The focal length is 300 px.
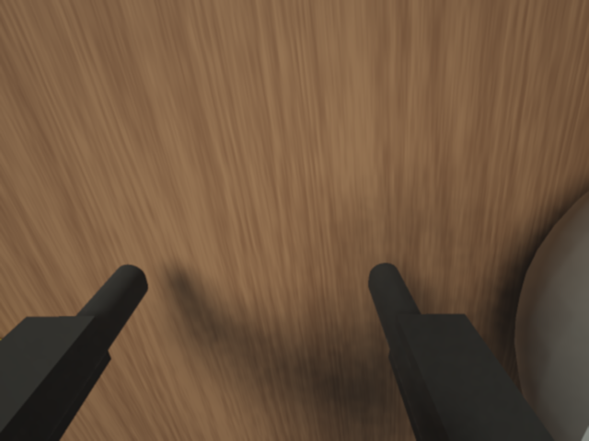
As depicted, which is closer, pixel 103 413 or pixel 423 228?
pixel 423 228

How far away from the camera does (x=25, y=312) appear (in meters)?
0.17

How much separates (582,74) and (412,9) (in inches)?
3.02

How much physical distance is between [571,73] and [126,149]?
0.19 metres

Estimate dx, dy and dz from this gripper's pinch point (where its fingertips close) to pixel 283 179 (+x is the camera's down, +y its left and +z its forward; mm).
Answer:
(-46, -12, 6)

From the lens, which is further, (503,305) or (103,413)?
(103,413)

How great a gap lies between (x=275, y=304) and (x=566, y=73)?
17.0cm

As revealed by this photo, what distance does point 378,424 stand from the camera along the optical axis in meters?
0.22

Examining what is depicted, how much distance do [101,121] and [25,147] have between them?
0.04m

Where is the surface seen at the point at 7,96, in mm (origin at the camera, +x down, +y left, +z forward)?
(-52, 121, 128)

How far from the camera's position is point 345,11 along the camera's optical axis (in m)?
0.12

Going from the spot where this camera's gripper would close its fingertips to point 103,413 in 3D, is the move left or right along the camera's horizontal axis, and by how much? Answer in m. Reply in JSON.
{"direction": "left", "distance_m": 0.116}

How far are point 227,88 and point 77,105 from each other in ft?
0.21

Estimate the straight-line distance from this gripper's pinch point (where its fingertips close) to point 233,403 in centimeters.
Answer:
12.4

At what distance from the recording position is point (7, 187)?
145 mm

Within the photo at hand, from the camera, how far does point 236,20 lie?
117 mm

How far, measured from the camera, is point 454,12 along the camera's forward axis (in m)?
0.12

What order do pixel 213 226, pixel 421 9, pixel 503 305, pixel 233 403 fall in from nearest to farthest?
pixel 421 9 < pixel 213 226 < pixel 503 305 < pixel 233 403

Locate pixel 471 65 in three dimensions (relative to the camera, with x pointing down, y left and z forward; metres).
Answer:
(-0.063, -0.072, 0.124)

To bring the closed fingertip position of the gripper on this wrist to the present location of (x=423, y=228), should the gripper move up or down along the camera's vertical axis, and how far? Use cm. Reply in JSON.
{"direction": "up", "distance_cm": 2.2}

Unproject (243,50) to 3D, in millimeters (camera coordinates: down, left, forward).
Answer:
(-68, 20, 122)

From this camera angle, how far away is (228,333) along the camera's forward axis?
0.18 meters

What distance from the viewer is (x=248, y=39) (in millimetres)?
120

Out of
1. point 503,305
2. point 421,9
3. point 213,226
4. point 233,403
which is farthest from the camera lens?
point 233,403

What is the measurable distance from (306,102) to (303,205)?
0.154 ft

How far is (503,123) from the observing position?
13.3 cm
